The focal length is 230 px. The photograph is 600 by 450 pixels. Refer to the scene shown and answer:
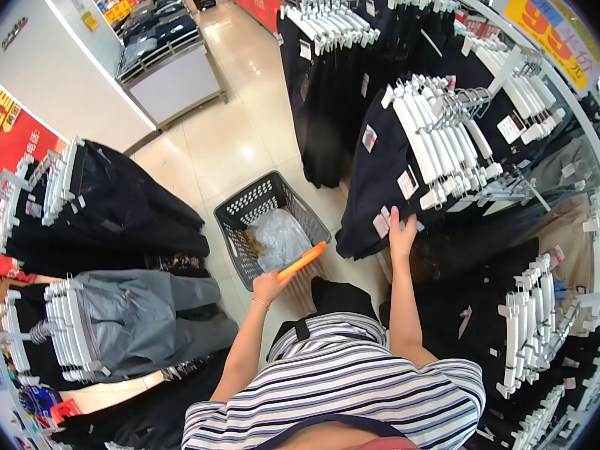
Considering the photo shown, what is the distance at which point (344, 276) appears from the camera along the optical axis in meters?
1.439

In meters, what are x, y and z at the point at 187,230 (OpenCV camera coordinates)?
(-0.709, 0.037, 1.340)

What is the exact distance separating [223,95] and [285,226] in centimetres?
147.9

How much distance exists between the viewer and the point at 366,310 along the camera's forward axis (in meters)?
0.572

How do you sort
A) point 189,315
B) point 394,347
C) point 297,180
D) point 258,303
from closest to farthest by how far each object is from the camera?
point 394,347 < point 258,303 < point 189,315 < point 297,180

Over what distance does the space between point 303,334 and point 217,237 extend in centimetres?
125.1

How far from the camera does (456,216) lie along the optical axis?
1073 millimetres

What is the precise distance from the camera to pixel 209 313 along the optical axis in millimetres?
1354

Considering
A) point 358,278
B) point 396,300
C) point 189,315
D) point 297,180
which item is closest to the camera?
point 396,300

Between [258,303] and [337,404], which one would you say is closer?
[337,404]

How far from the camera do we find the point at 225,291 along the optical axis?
4.890ft

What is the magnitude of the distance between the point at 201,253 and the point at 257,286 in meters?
1.005

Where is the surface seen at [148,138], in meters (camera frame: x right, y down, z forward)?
(-1.567, -0.903, 1.899)

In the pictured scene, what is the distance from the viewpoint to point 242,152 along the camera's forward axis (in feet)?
6.967

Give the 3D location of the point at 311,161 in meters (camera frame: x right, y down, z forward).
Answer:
(0.067, -0.378, 1.335)

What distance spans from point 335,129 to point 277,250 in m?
0.773

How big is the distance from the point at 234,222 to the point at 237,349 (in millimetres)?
901

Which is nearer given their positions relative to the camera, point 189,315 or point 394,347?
point 394,347

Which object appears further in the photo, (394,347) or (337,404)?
(394,347)

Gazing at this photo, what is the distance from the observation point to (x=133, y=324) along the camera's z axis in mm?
539

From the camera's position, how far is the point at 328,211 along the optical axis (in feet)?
5.260

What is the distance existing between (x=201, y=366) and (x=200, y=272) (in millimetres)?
606

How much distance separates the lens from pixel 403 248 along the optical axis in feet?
1.537
